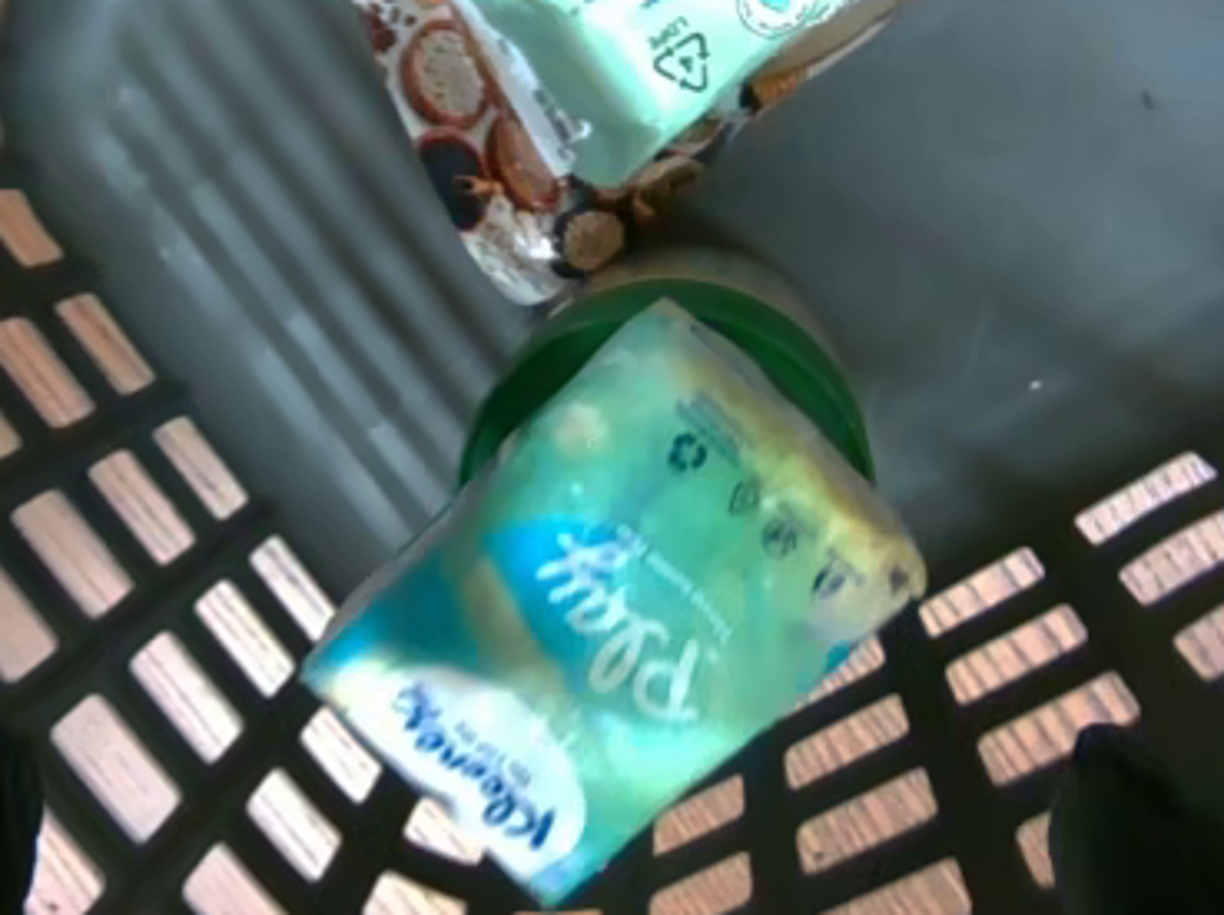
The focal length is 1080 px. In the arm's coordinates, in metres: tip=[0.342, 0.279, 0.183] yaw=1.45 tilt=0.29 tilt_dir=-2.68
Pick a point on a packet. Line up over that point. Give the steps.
Packet: pixel (651, 575)
Where the gripper would land: (585, 572)
Gap right in the image: about 0.009 m
Gap up in the image: about 0.000 m
Image right, in the arm's axes = (cos(yaw), sin(yaw)) = (cos(1.45), sin(1.45)) = (0.121, 0.993)
Image up, in the arm's axes = (-sin(yaw), cos(yaw)) = (-0.993, 0.121)
Move = gap right * image right + gap up * image up = 0.009 * (0.121, 0.993) + 0.000 * (-0.993, 0.121) = (0.001, 0.009) m
Goal = tip + move = (0.342, 0.279) + (0.001, 0.009) = (0.343, 0.288) m
Length of the move = sqrt(0.001^2 + 0.009^2) = 0.009 m
Lined up before moving (within 0.02 m)? 0.009 < 0.02, so yes
